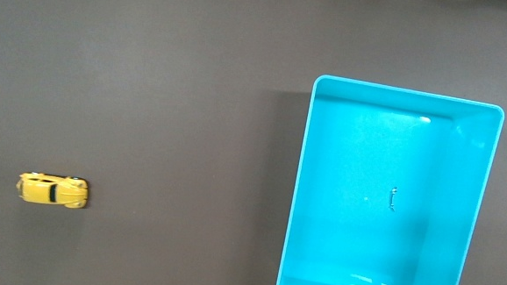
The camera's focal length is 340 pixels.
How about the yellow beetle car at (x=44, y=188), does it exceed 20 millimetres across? Yep
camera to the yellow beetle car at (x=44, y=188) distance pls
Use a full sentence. From where the picture was taken, the yellow beetle car at (x=44, y=188) is about 494 millimetres away.
